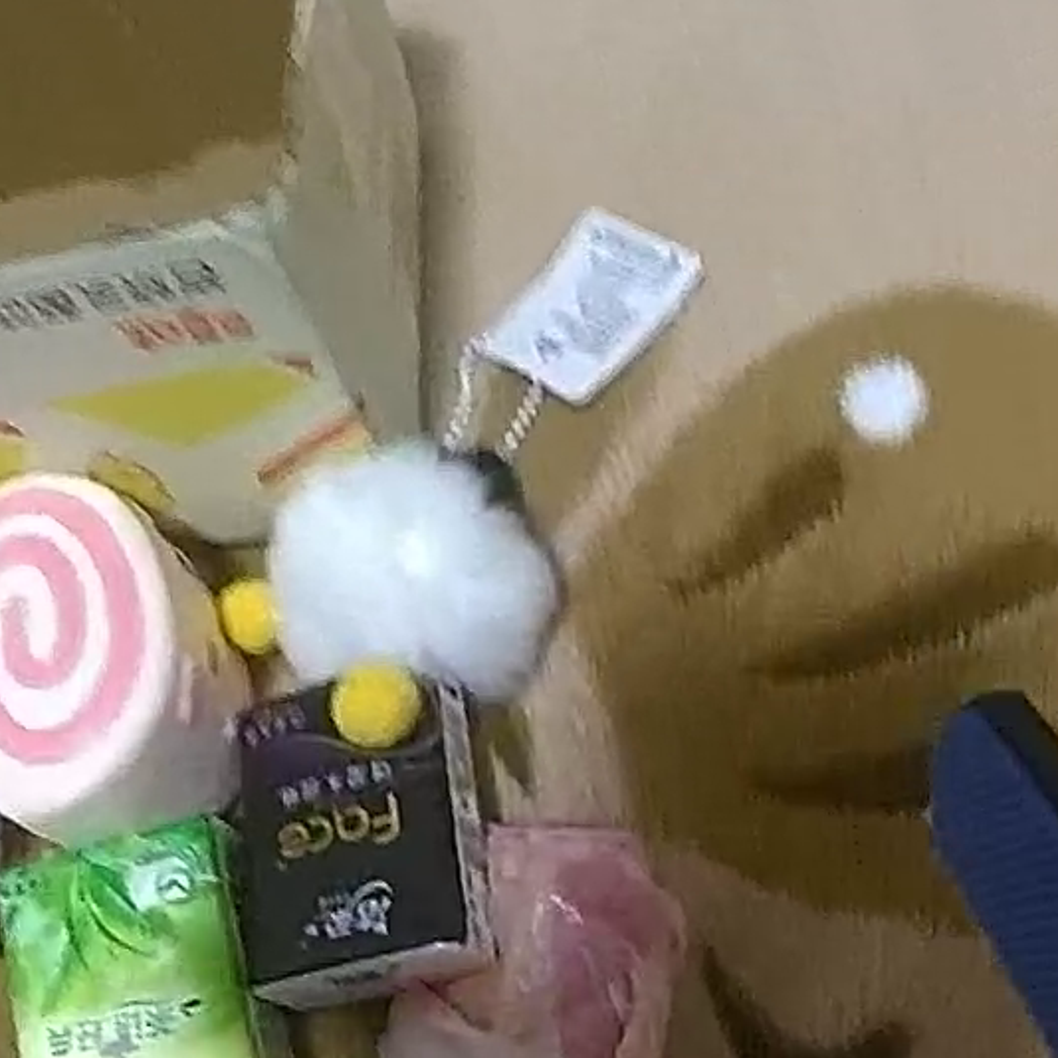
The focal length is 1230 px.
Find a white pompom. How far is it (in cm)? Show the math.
Pixel: (415, 561)
Edge pixels: (266, 549), (559, 584)
Span in pixels = √((559 - 266)² + (584 - 549)²) = 295 px
Actual span ≈ 6.1 cm
Depth = focal length × actual span / span in pixels = 1230 × 6.1 / 295 = 25.4 cm
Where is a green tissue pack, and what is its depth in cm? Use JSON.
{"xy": [137, 1005], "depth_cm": 20.7}
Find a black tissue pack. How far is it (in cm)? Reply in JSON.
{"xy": [361, 846], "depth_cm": 21.8}
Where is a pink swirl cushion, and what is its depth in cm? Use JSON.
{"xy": [70, 660], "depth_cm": 23.2}
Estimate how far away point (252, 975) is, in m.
0.212
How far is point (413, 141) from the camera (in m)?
0.351
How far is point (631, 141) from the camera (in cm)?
35.3
